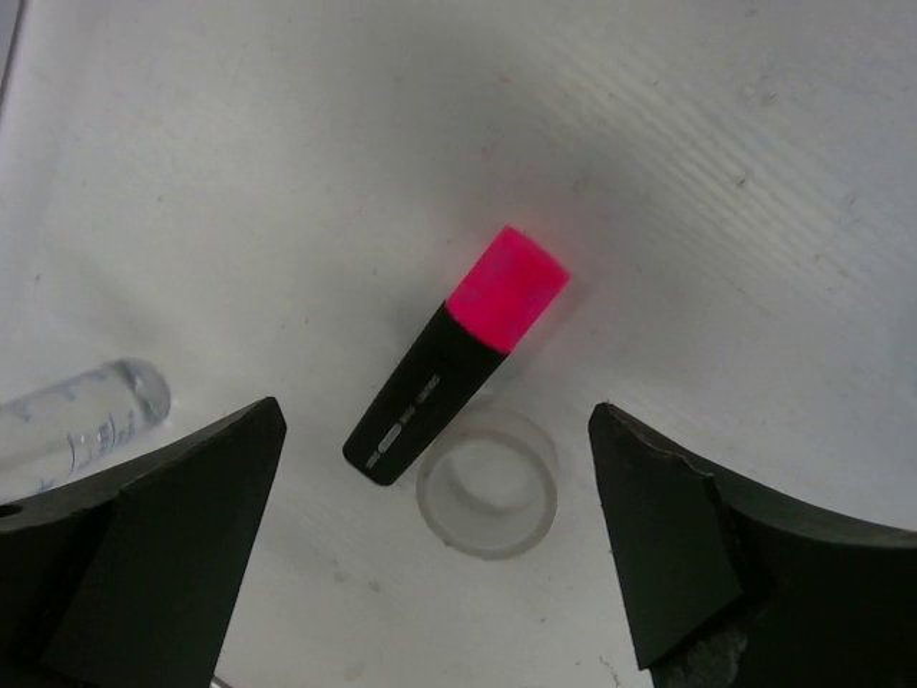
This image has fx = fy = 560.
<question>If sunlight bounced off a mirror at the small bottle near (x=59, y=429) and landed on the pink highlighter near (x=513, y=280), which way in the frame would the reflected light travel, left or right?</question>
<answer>Right</answer>
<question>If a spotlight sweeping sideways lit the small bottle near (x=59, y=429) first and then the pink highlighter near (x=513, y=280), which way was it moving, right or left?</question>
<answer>Right</answer>
